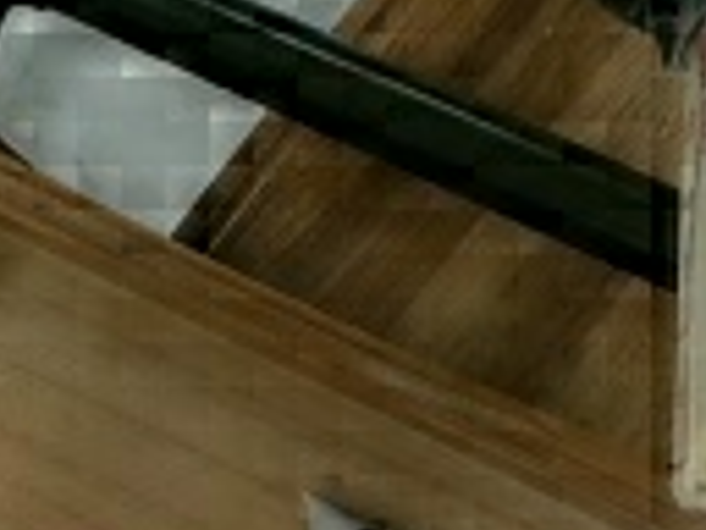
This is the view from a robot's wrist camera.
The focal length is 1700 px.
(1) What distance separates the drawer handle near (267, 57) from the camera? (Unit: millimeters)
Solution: 402
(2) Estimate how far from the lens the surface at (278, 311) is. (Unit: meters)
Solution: 0.375
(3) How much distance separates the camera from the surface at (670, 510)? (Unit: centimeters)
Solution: 33.5
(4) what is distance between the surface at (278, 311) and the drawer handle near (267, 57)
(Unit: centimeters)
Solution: 6.4
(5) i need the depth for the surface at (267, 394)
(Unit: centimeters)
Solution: 43.9
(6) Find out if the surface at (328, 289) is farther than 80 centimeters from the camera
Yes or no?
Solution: No.
